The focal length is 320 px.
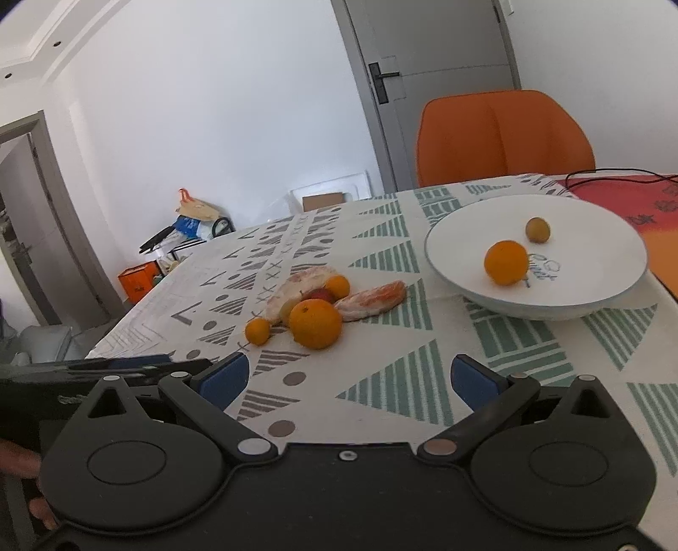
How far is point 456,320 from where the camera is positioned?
236 mm

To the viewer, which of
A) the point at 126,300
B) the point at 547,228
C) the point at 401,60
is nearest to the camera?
the point at 547,228

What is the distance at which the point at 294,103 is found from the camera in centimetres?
153.5

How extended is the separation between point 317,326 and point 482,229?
198mm

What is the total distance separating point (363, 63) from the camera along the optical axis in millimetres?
1371

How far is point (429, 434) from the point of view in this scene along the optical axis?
16.1cm

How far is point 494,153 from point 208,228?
1648 millimetres

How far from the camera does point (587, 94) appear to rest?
0.740 metres

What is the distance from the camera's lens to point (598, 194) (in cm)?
36.4

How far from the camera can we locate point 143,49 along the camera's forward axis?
134.5cm

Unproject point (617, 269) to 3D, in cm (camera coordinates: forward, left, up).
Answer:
(18.8, -21.9, 0.8)

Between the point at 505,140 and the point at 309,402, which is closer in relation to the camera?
the point at 309,402

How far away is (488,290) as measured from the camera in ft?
0.791

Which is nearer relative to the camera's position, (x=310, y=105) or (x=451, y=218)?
(x=451, y=218)

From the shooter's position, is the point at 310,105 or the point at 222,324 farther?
the point at 310,105

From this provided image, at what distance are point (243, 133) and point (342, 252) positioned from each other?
163.4 centimetres

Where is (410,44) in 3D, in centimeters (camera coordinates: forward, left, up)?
(128.0, -32.3, 122.0)

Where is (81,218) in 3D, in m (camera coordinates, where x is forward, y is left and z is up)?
(1.892, 2.213, 0.508)

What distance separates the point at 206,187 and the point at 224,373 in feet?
6.750

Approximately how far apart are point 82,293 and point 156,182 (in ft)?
4.603

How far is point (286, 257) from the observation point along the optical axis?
1.359 ft

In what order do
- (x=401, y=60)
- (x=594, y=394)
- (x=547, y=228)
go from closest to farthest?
(x=594, y=394)
(x=547, y=228)
(x=401, y=60)

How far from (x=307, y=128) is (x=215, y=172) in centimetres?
66.3
